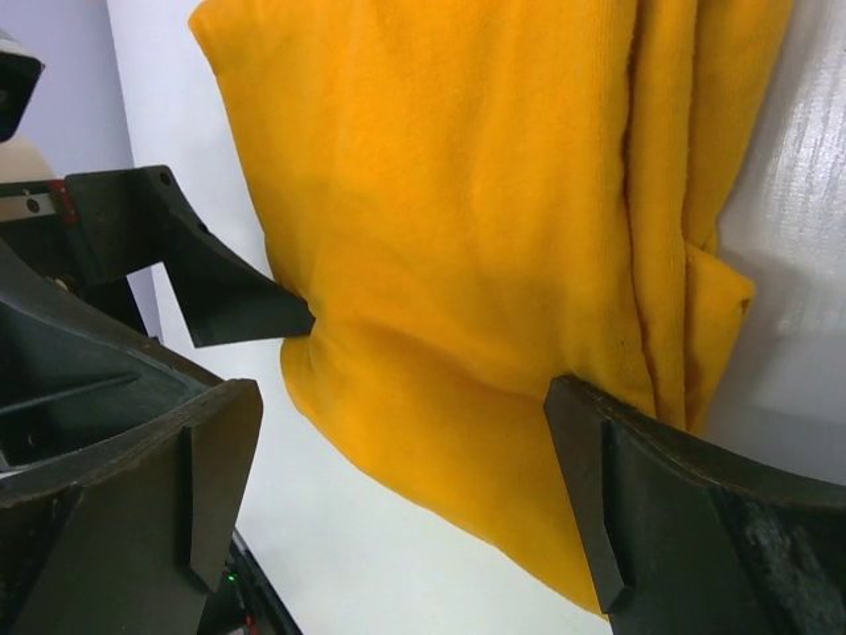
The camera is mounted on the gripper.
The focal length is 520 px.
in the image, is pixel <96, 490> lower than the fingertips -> Yes.
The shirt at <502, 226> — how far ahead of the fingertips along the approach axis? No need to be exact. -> About 29 millimetres.
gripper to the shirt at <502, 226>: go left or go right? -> Right.
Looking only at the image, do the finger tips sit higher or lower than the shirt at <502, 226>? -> Lower.
